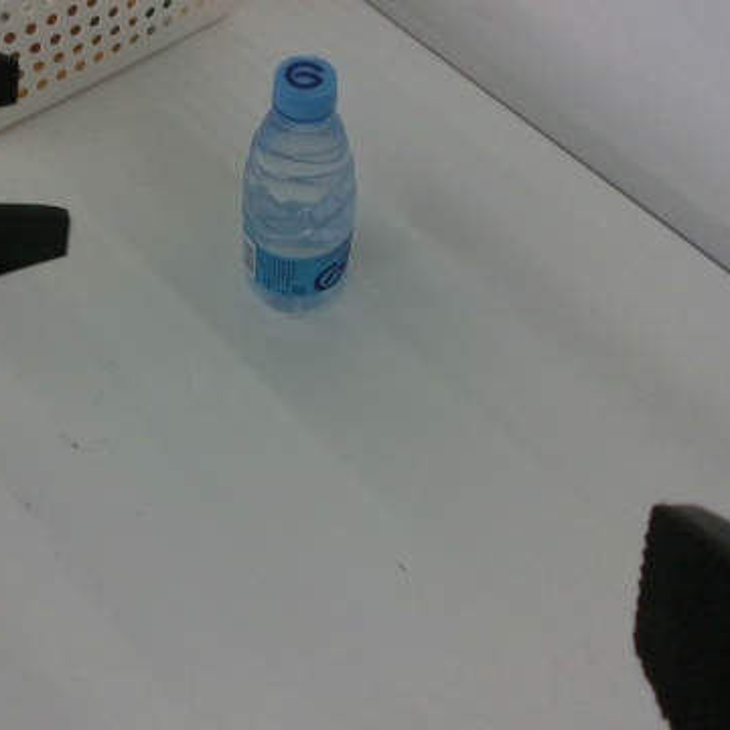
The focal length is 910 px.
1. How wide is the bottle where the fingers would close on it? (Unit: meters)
~0.061 m
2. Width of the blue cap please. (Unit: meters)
~0.031 m
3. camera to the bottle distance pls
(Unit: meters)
~0.485 m
